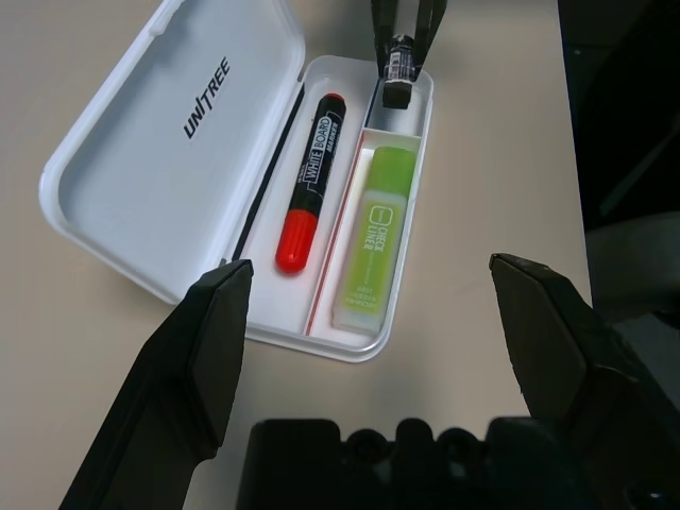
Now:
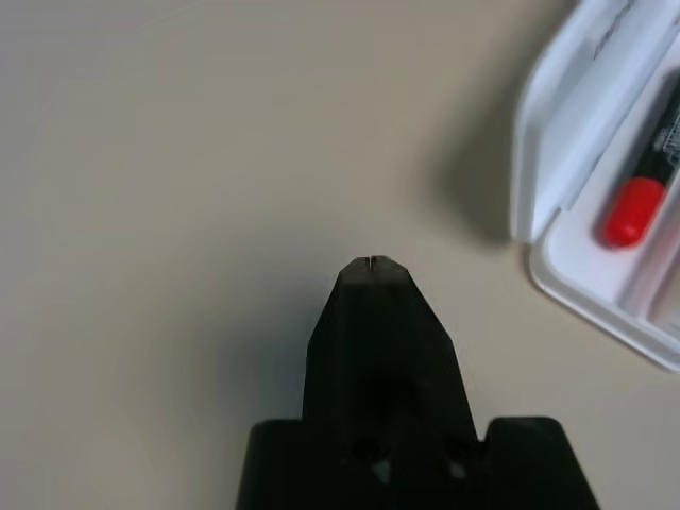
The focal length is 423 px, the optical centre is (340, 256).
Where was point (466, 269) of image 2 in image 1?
hidden
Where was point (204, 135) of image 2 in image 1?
out of view
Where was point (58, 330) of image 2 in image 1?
out of view
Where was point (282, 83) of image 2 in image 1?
out of view
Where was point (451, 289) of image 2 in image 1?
hidden
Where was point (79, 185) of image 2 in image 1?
out of view
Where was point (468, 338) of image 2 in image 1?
hidden
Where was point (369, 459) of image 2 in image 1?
on the gripper
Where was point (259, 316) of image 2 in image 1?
out of view
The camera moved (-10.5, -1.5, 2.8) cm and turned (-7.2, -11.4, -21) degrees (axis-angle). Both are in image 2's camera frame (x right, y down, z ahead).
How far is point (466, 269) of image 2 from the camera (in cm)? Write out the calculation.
In image 1: hidden, so can't triangulate
Depth ~ 19.1 cm
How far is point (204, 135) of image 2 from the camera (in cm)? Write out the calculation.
In image 1: out of view, so can't triangulate
Depth ~ 22.0 cm
